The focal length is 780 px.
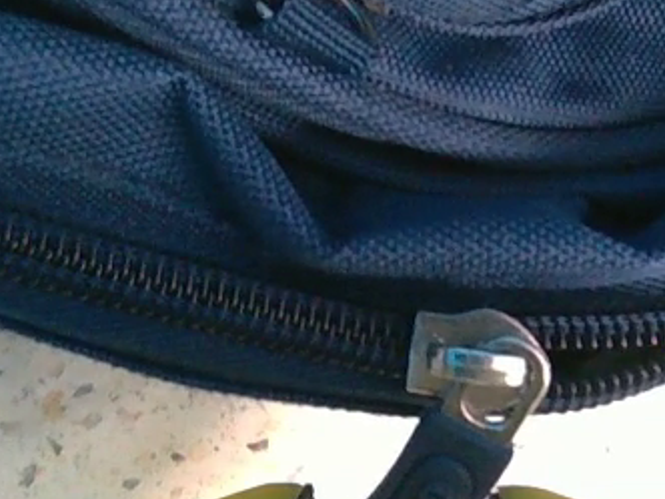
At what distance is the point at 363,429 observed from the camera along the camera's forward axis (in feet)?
0.41

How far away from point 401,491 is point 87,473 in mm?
47

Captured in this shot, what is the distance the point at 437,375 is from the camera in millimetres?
87

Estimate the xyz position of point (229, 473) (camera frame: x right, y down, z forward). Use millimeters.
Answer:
(-15, 33, 115)

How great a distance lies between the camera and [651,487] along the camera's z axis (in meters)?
0.15

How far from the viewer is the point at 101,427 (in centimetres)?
10.8

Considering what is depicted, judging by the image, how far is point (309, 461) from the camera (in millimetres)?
120

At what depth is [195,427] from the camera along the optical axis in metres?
0.11

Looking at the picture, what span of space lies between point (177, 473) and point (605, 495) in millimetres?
82

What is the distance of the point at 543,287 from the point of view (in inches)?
3.72

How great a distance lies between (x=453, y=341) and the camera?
0.290 feet

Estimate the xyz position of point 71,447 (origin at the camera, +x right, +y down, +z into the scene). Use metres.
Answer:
(-0.035, 0.026, 0.106)

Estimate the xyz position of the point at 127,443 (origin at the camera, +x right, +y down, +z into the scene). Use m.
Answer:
(-0.028, 0.027, 0.109)

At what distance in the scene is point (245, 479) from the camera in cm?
11.6
